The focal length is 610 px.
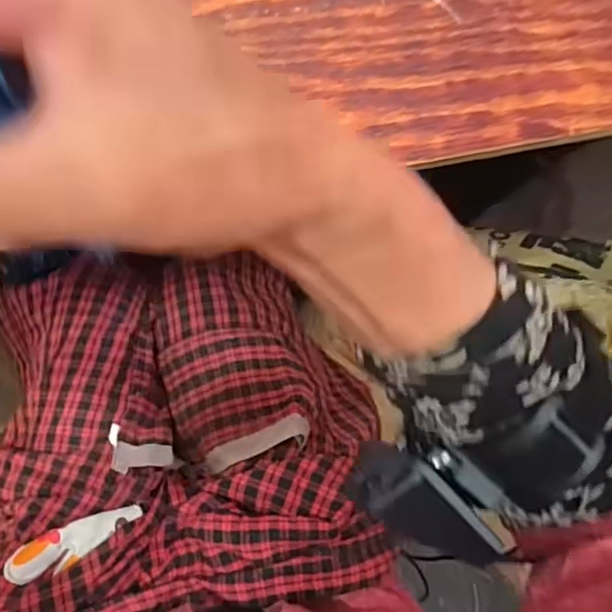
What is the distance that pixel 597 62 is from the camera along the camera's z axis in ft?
1.39

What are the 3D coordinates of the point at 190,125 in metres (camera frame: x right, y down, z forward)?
(-0.026, -0.039, 0.132)

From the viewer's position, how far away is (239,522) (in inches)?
18.19

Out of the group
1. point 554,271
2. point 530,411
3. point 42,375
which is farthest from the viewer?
point 554,271

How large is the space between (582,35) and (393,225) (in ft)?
1.05

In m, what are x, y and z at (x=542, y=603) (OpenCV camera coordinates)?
(0.091, 0.118, 0.257)

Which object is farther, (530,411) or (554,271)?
(554,271)

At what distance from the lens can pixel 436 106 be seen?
1.286ft

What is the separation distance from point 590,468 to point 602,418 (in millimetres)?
18

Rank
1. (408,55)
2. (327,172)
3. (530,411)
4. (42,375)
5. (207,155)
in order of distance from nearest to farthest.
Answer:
(207,155) → (327,172) → (530,411) → (408,55) → (42,375)

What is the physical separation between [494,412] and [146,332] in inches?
16.04

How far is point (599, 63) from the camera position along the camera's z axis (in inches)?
16.74

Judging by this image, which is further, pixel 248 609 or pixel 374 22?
pixel 248 609

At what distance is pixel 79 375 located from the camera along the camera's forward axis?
0.51 m

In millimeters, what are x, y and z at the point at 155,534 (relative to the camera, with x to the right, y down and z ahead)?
(-125, 187, 477)

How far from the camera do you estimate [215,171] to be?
0.14 m

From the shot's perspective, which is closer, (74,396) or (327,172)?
(327,172)

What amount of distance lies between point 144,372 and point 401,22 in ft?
1.12

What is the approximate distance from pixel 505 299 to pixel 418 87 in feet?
0.72

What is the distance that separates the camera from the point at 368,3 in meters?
0.40

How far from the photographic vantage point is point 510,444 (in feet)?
0.77

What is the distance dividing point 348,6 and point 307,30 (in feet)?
0.10

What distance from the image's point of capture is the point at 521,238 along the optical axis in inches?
32.54
